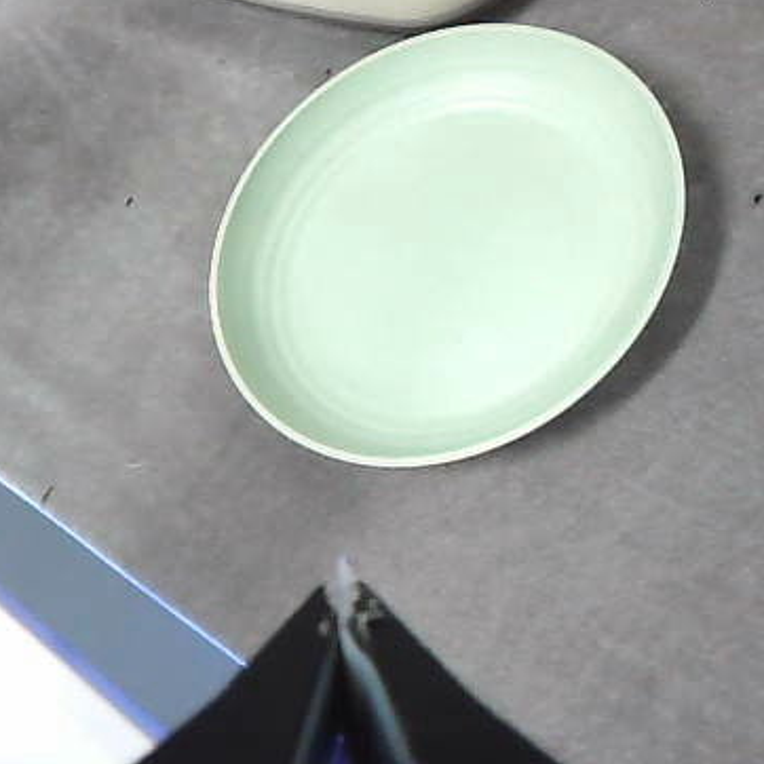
Prompt: From the tips of the fingers, how far is it to the plate near (x=454, y=239)?
Response: approx. 288 mm

